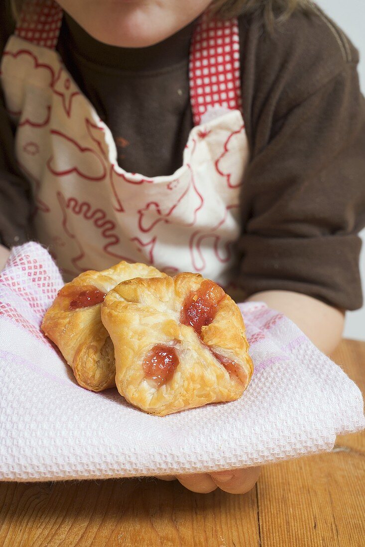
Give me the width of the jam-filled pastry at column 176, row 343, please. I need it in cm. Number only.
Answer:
9.5
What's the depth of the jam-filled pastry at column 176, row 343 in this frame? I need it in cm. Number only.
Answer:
48.5
